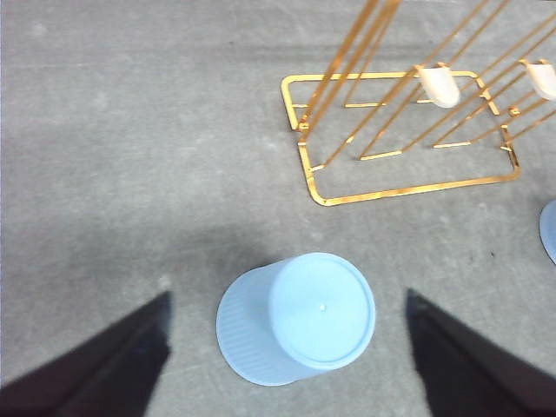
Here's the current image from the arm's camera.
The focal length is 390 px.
Operator: distance pixel [263, 144] and pixel [22, 162]
[a] 344 millimetres [b] 52 millimetres [c] 183 millimetres [d] 97 millimetres
Robot: c
Operator: what is distance of pixel [22, 162] to the camera
[a] 289 millimetres [b] 1000 millimetres [c] 538 millimetres
Robot: a
Operator: From where this photo was taken, how far away is pixel [263, 144]?
[a] 347 millimetres [b] 213 millimetres
Robot: a
